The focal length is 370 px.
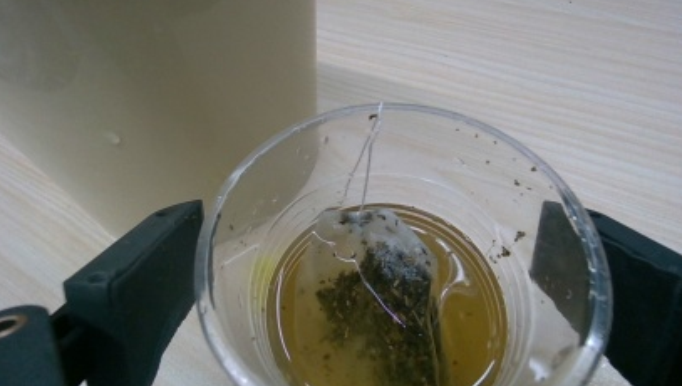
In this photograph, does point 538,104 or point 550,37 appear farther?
point 550,37

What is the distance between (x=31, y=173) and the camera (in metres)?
0.213

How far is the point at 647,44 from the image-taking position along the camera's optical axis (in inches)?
10.88

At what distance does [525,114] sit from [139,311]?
0.237m

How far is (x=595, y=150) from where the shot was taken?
0.682ft

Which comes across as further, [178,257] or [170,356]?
[170,356]

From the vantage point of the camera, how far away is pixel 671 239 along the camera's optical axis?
171 mm

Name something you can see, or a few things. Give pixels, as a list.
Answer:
- clear plastic cup (399, 257)
- soaked teabag (384, 281)

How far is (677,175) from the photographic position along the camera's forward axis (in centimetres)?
19.4

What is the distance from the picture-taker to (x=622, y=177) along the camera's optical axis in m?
0.195

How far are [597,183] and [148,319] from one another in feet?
0.705

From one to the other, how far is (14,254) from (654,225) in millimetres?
313

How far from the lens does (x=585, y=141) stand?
0.213 metres

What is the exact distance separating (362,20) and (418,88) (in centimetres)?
10.7

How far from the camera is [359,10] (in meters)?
0.329

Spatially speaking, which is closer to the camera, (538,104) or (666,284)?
(666,284)

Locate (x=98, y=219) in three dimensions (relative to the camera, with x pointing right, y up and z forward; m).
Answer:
(-0.121, -0.013, 0.179)

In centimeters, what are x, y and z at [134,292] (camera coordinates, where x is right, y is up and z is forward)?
(-3.3, -1.6, 5.8)
